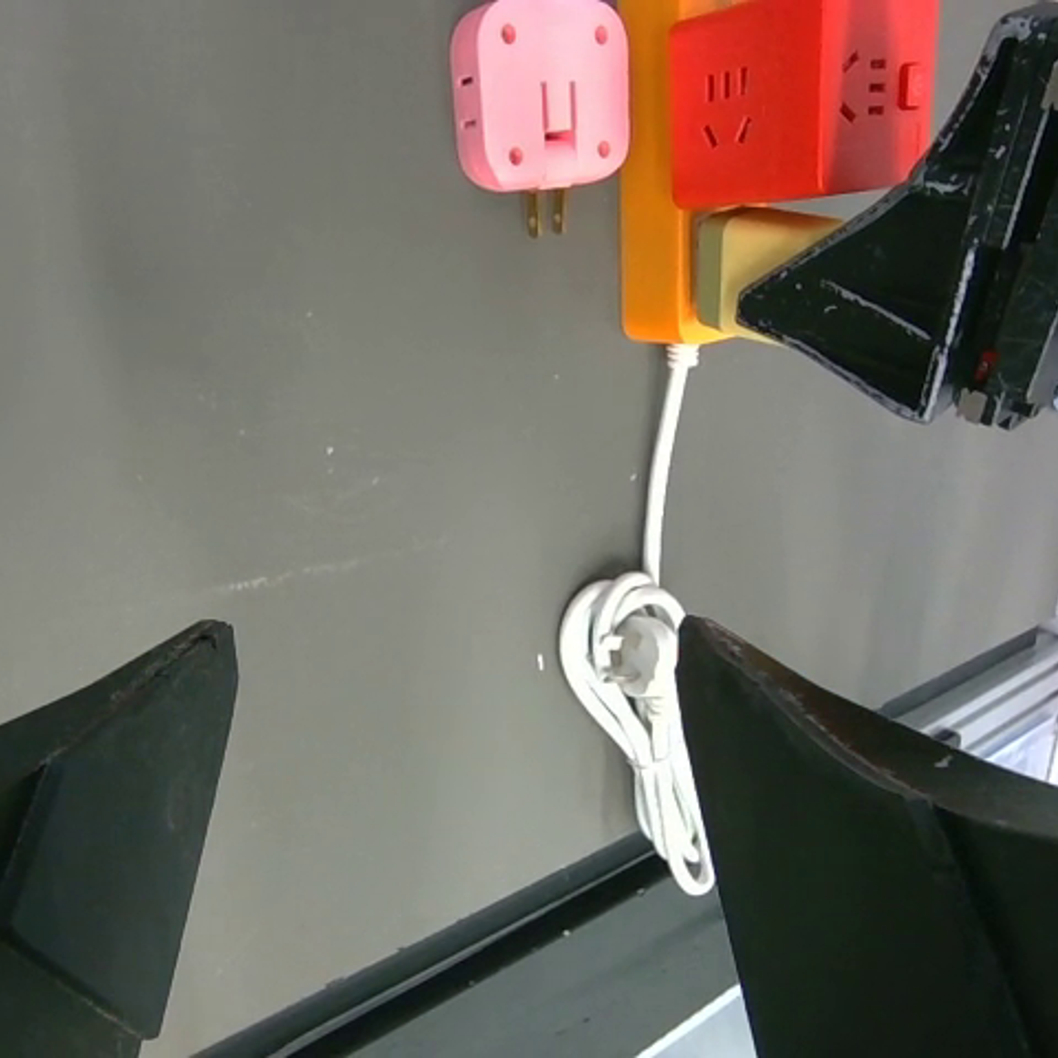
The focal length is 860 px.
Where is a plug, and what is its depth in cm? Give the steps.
Position in the image: (801, 98)
Edge pixels: (673, 104), (931, 104)
Size in pixels = 931 - 673 = 258 px
Real size ≈ 8.0 cm
Depth = focal length × real size / size in pixels = 860 × 8.0 / 258 = 26.7 cm
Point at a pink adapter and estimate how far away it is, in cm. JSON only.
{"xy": [536, 65], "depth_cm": 27.8}
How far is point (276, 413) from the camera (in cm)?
27.6
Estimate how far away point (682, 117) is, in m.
0.288
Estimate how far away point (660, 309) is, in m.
0.332
